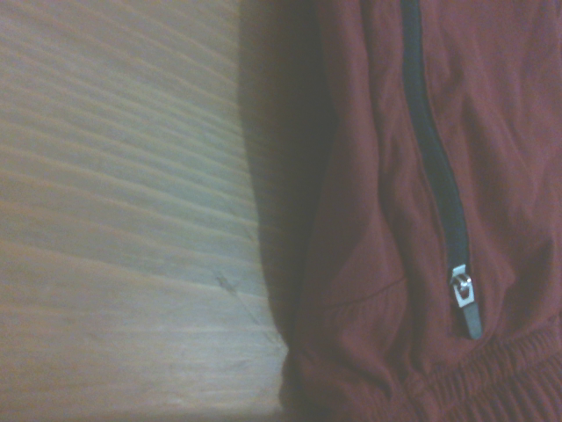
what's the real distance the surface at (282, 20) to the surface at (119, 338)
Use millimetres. 87 millimetres
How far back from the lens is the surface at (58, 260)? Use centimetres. 9.4 centimetres
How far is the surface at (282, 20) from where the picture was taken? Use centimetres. 13.7 centimetres
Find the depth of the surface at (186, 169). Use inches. 4.5 inches
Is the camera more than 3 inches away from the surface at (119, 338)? yes
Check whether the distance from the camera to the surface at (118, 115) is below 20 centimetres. yes
